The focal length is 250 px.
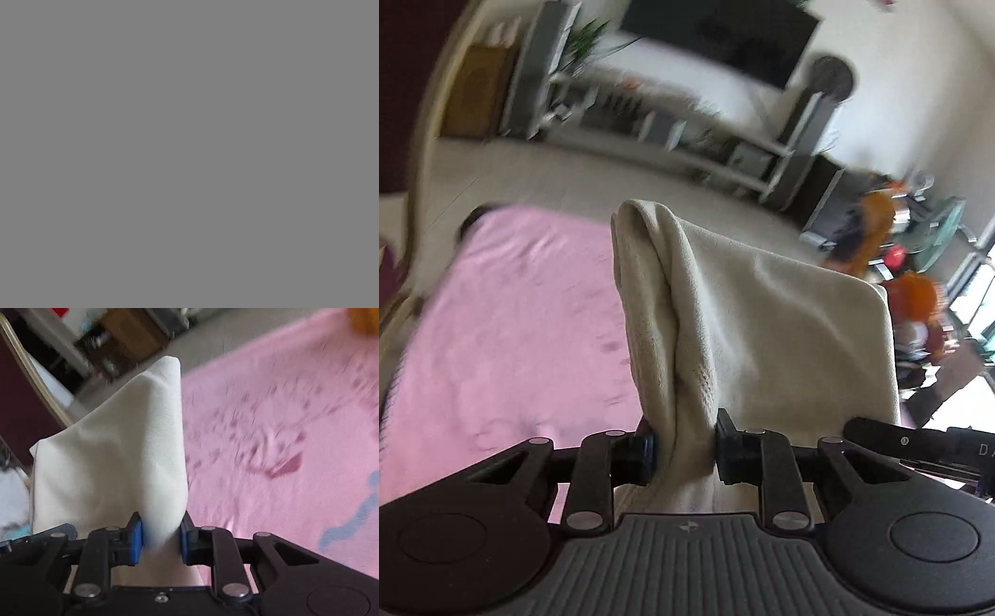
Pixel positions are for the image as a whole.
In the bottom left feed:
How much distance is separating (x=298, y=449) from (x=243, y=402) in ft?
0.481

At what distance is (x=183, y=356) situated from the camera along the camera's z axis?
5.916 feet

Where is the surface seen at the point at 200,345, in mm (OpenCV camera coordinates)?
(103, -873, 1757)

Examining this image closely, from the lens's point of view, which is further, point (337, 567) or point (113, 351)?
point (113, 351)

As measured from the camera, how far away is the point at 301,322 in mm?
437

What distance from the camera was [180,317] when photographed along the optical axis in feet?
6.653

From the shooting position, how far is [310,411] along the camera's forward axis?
30.6 centimetres

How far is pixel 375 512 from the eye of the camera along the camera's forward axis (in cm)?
18.6

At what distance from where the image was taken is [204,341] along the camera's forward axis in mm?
1758

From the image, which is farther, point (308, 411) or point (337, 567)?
point (308, 411)

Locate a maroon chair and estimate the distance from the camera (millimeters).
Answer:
(4, 392), 524 millimeters

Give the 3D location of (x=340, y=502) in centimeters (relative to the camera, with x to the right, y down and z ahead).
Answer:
(14.9, 4.0, 21.5)

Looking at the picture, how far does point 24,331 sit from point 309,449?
4038 millimetres

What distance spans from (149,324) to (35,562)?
2.394 meters

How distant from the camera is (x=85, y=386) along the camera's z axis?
3342 millimetres

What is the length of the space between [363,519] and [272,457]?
5.44 inches

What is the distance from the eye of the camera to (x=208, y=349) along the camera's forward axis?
1.627 m

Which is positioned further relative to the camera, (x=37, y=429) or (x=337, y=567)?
(x=37, y=429)
